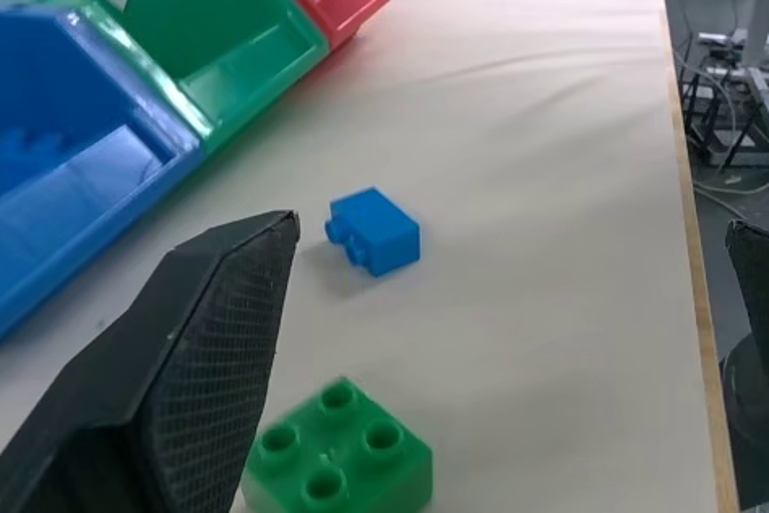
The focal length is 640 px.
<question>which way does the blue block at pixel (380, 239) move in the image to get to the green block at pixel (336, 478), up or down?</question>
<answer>down</answer>
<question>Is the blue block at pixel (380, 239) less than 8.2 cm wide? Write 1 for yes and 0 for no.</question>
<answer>1</answer>
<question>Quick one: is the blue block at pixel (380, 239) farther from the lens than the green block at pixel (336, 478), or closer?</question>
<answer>farther</answer>
